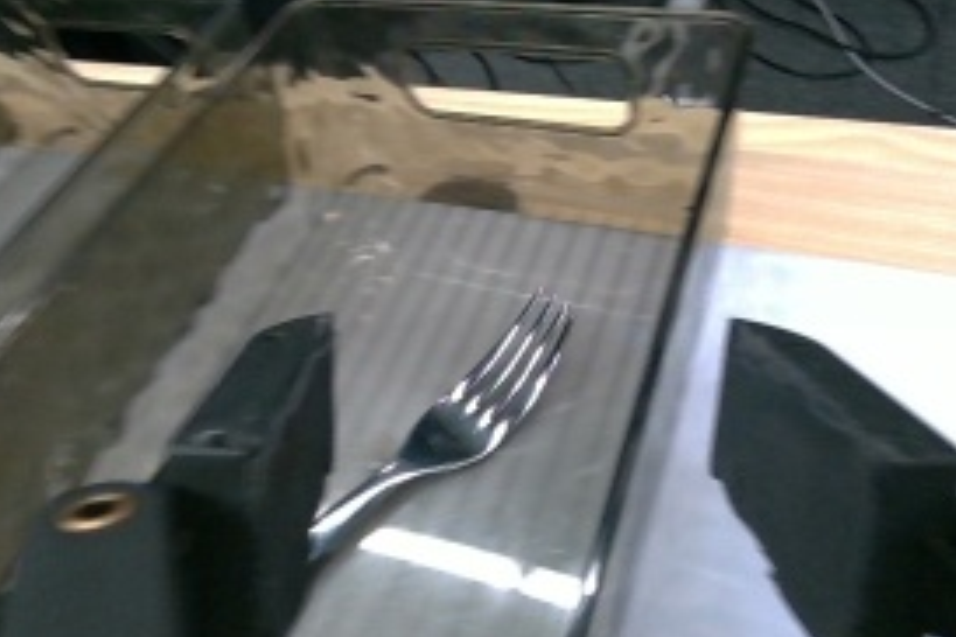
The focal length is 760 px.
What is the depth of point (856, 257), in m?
0.264
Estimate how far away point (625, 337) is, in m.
0.241
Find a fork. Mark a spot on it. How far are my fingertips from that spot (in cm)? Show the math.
Where the fingertips would meet: at (511, 359), depth: about 11.2 cm
Fork: at (463, 428), depth: about 23.0 cm
Forward = object depth - fingertip depth = 23.0 - 11.2 = 11.8 cm
Right of the fingertips: about -0.5 cm
Down from the fingertips: about 2.8 cm
Distance = sqrt(forward^2 + right^2 + down^2) = sqrt(11.8^2 + (-0.5)^2 + 2.8^2) = 12.1 cm
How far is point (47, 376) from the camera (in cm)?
20.2
